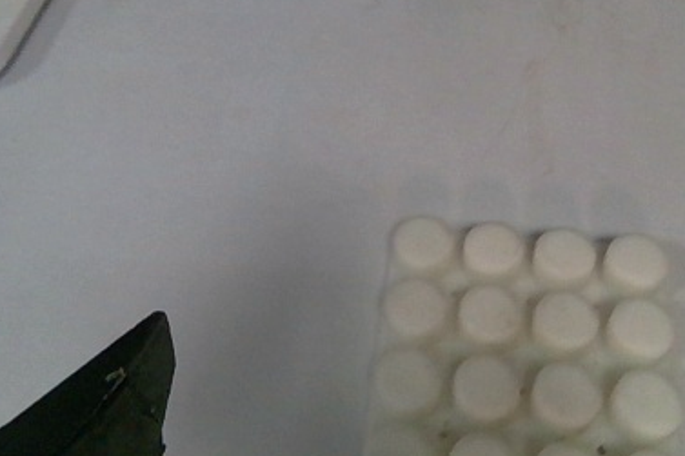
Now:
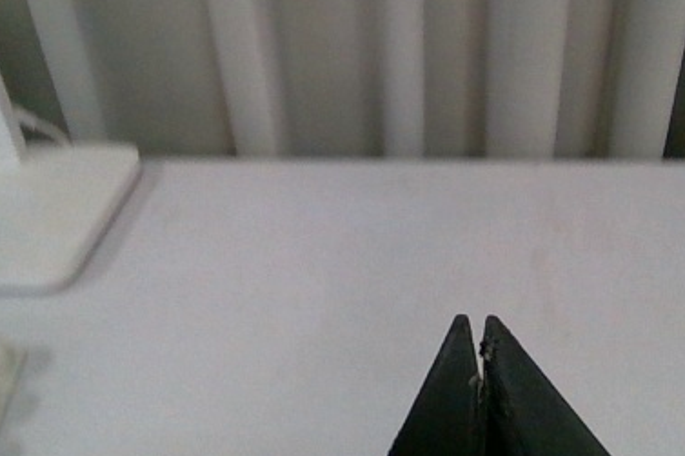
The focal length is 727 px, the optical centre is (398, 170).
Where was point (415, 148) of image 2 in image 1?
out of view
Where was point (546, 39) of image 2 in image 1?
out of view
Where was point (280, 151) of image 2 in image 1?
out of view
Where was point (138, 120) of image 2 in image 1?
out of view
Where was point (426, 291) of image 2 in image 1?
[396, 103]
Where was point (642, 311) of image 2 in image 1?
[644, 141]
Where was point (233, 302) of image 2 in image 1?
[176, 107]
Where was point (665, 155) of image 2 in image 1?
out of view
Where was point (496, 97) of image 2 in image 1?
out of view
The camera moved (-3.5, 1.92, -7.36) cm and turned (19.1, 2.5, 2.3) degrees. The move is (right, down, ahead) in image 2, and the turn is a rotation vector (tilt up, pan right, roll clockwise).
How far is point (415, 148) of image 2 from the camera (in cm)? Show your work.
In image 1: out of view, so can't triangulate
Depth by eye ≈ 64.0 cm
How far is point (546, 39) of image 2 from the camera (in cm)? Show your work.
In image 1: out of view, so can't triangulate
Depth by eye ≈ 56.5 cm
